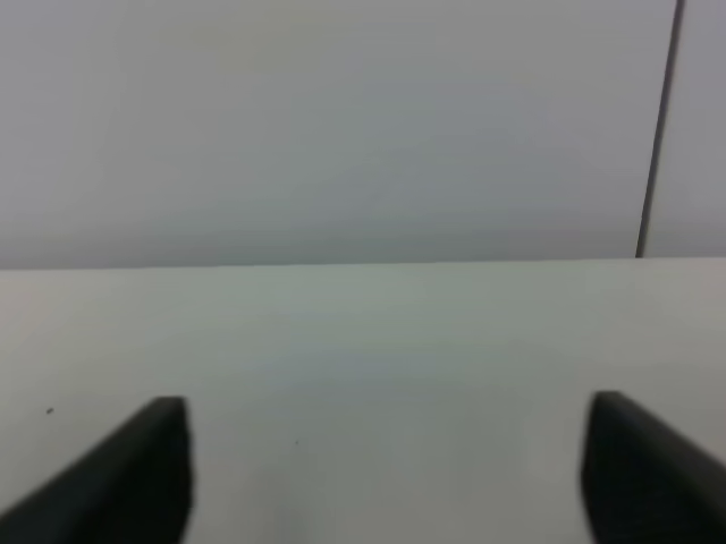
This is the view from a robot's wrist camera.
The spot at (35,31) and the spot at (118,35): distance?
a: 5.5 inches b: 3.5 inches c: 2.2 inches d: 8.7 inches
c: 2.2 inches

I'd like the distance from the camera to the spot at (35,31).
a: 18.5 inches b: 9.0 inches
a: 18.5 inches

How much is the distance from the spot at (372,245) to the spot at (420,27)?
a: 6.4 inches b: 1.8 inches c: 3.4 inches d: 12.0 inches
a: 6.4 inches

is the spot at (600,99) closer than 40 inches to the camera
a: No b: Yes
b: Yes

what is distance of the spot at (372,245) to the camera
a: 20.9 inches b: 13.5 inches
a: 20.9 inches

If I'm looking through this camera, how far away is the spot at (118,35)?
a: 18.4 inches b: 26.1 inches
a: 18.4 inches

